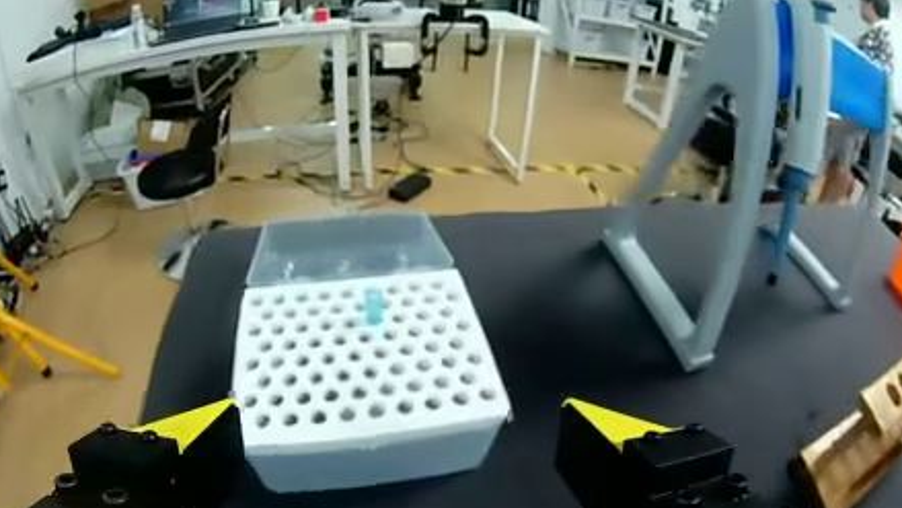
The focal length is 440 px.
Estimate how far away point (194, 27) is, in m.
1.513
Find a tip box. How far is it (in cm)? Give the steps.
Location: (366, 360)
Opposite edges: (231, 368), (483, 332)
Apparent size = √((483 - 231)² + (368 - 332)²) = 255 px
Physical size ≈ 13.2 cm
Distance from the camera = focal length × physical size / apparent size = 440 × 13.2 / 255 = 22.8 cm
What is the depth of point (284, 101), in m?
2.885
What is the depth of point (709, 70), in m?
0.226
